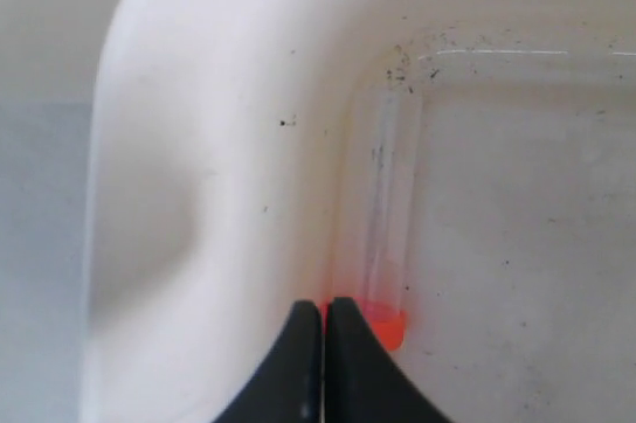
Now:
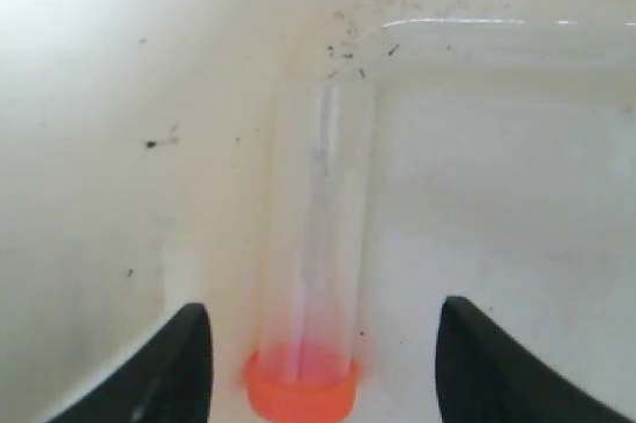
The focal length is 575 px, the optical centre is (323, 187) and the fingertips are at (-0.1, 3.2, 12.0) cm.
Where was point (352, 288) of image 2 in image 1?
[401, 252]
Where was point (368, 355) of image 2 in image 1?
[412, 306]
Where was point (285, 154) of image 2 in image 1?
[354, 150]
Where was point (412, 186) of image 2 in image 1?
[447, 173]
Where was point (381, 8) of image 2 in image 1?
[427, 44]
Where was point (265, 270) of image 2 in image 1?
[338, 237]
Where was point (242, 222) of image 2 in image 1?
[324, 196]
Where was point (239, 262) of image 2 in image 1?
[321, 226]
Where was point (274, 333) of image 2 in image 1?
[345, 284]
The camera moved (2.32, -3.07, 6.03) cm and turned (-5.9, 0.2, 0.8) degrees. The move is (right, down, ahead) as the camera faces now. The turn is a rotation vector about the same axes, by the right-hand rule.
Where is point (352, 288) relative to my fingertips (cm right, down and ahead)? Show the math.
Same point in image 1: (401, 252)
Lens distortion: small
Corrected for the turn = (401, 252) rotated by (5.9, -0.2, -0.8) degrees = (399, 191)
Disparity in y = 191 - 288 = -97 px
Pixels from centre = 191 - 187 = 4 px
Depth = (focal length * move down - pixels from centre * move ahead) / disparity = (575 * (-3.07) - 4 * 6.03) / (-97) = (-1765.25 - 24.12) / (-97) = -1789.37 / (-97) = 18.4 cm
Right of the camera = (x - centre x) * depth / focal length = (352 - 323) * 18.4 / 575 = 0.9 cm
Down from the camera = (y - centre y) * depth / focal length = (288 - 187) * 18.4 / 575 = 3.2 cm
From the fingertips = (right, down, depth) - fingertips = (0.9, 3.2, 18.4) - (-0.1, 3.2, 12.0) = (1.0, 0.0, 6.4) cm
Between the fingers? no
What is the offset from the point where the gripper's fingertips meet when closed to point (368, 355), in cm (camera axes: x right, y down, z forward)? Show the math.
Same point in image 1: (412, 306)
Lens distortion: small
Corrected for the turn = (412, 306) rotated by (5.9, -0.2, -0.8) degrees = (410, 244)
Disparity in y = 244 - 355 = -111 px
Pixels from centre = 244 - 187 = 57 px
Depth = (focal length * move down - pixels from centre * move ahead) / disparity = (575 * (-3.07) - 57 * 6.03) / (-111) = (-1765.25 - 343.71) / (-111) = -2108.96 / (-111) = 19.0 cm
Right of the camera = (x - centre x) * depth / focal length = (368 - 323) * 19.0 / 575 = 1.5 cm
Down from the camera = (y - centre y) * depth / focal length = (355 - 187) * 19.0 / 575 = 5.6 cm
From the fingertips = (right, down, depth) - fingertips = (1.5, 5.6, 19.0) - (-0.1, 3.2, 12.0) = (1.6, 2.4, 7.0) cm
Between the fingers? no
